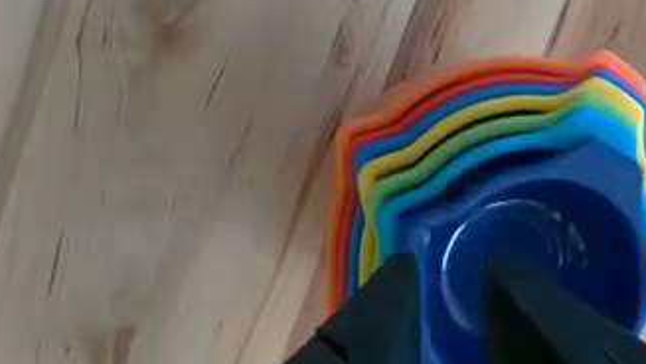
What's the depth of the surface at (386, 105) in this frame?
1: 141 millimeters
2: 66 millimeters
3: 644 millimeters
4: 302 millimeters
1: 141 millimeters

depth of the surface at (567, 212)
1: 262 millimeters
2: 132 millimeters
2: 132 millimeters

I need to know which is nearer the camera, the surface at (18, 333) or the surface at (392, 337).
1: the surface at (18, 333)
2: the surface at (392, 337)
2: the surface at (392, 337)

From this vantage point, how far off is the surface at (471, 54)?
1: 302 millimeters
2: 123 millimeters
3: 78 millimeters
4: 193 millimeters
4: 193 millimeters

